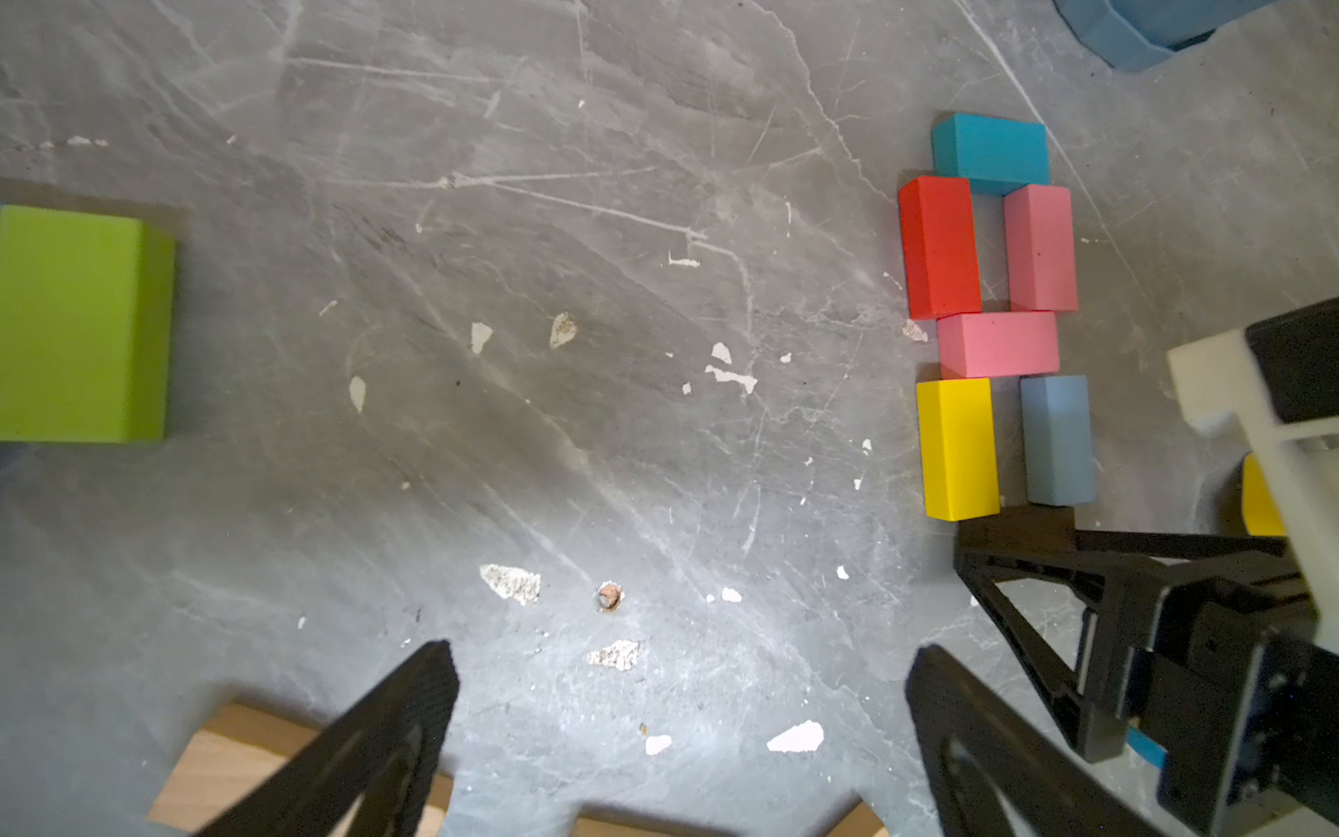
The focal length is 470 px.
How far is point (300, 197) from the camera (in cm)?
15.8
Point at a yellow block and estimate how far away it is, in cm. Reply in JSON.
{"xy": [955, 411], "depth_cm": 21.7}
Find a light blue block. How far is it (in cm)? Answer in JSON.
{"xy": [987, 149], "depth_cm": 23.0}
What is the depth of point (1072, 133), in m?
0.27
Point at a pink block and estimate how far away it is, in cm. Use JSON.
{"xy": [1039, 213], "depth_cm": 23.8}
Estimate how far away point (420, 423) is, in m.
0.17
